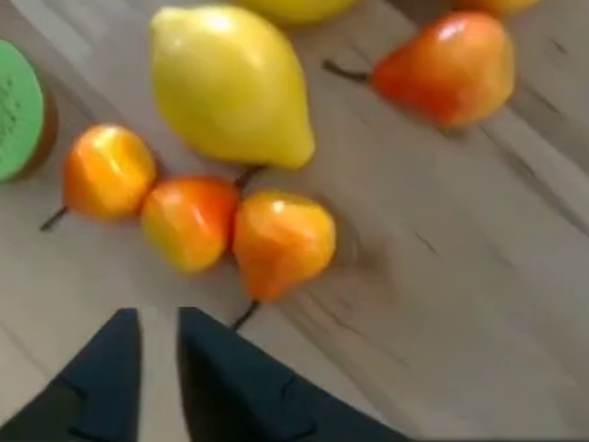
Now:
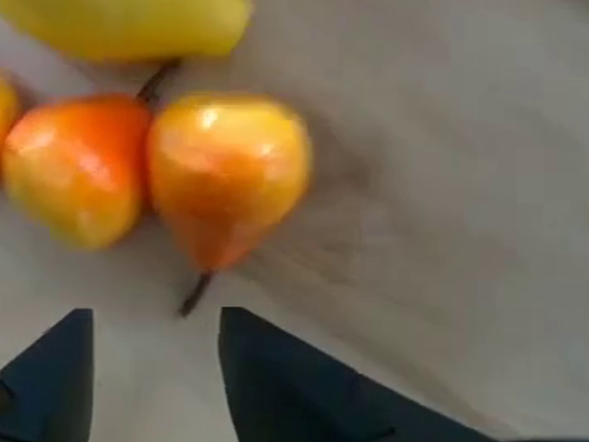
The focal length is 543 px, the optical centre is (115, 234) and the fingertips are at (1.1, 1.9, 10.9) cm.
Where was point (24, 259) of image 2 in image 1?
[133, 269]
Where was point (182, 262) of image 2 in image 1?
[241, 292]
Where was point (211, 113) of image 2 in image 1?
[279, 204]
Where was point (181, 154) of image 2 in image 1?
[255, 224]
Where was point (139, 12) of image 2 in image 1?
[249, 139]
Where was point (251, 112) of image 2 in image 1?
[304, 208]
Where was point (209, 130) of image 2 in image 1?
[276, 214]
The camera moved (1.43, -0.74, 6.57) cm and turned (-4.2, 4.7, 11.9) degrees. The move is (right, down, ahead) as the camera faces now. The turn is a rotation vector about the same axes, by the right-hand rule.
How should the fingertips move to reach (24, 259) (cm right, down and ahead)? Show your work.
In image 1: (133, 269)
Lens distortion: small
Corrected for the turn = (133, 269) rotated by (4.2, -4.7, -11.9) degrees = (91, 230)
Disparity in x = 91 - 24 = 67 px
Pixels from centre = 91 - 115 = -24 px
Depth = (focal length * move right - pixels from centre * move ahead) / disparity = (543 * 1.43 - (-24) * 6.57) / 67 = (776.49 - (-157.68)) / 67 = 934.17 / 67 = 13.9 cm
Right of the camera = (x - centre x) * depth / focal length = (24 - 115) * 13.9 / 543 = -2.3 cm
Down from the camera = (y - centre y) * depth / focal length = (259 - 234) * 13.9 / 543 = 0.6 cm
Offset = (right, down, depth) - fingertips = (-2.3, 0.6, 13.9) - (1.1, 1.9, 10.9) = (-3.4, -1.3, 3.0) cm
Between the fingers? no
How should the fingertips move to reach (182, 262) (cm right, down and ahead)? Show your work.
In image 1: (241, 292)
Lens distortion: small
Corrected for the turn = (241, 292) rotated by (4.2, -4.7, -11.9) degrees = (200, 230)
Disparity in y = 230 - 262 = -32 px
Pixels from centre = 230 - 234 = -4 px
Depth = (focal length * move down - pixels from centre * move ahead) / disparity = (543 * (-0.74) - (-4) * 6.57) / (-32) = (-401.82 - (-26.28)) / (-32) = -375.54 / (-32) = 11.7 cm
Right of the camera = (x - centre x) * depth / focal length = (182 - 115) * 11.7 / 543 = 1.4 cm
Down from the camera = (y - centre y) * depth / focal length = (262 - 234) * 11.7 / 543 = 0.6 cm
Offset = (right, down, depth) - fingertips = (1.4, 0.6, 11.7) - (1.1, 1.9, 10.9) = (0.3, -1.3, 0.8) cm
Between the fingers? maybe
